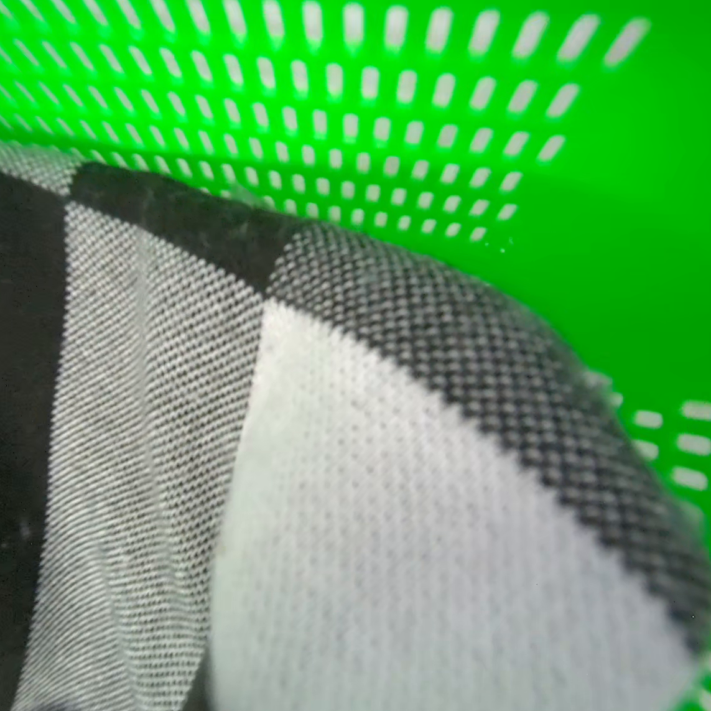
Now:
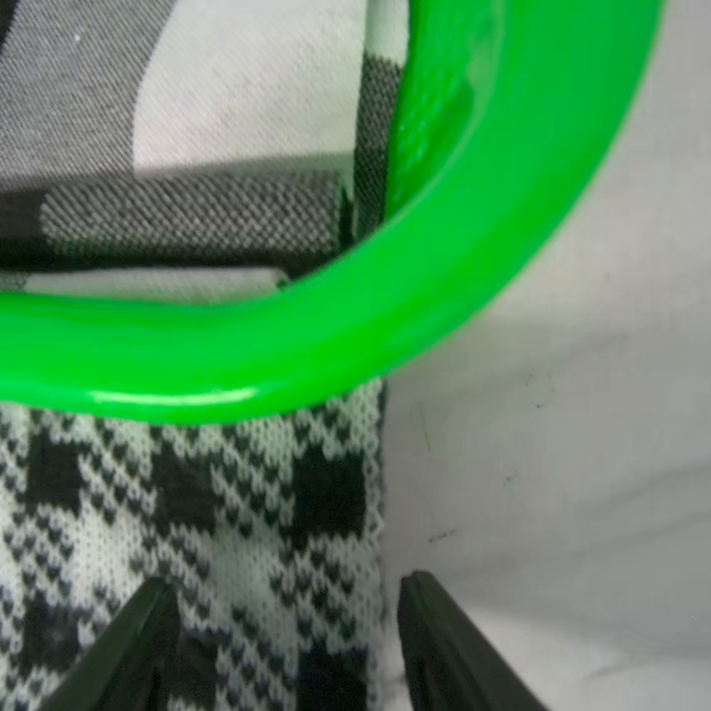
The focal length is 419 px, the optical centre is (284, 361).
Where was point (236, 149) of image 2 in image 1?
out of view
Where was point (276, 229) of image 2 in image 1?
out of view
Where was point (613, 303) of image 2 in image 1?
out of view
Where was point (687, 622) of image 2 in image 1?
out of view
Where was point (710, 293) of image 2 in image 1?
out of view
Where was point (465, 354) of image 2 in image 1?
out of view
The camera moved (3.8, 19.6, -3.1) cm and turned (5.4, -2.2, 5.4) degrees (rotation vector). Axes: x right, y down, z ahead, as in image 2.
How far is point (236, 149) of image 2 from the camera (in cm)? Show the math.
In image 1: out of view, so can't triangulate
Depth by eye ≈ 12.8 cm
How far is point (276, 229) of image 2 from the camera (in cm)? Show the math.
In image 1: out of view, so can't triangulate
Depth by eye ≈ 9.6 cm
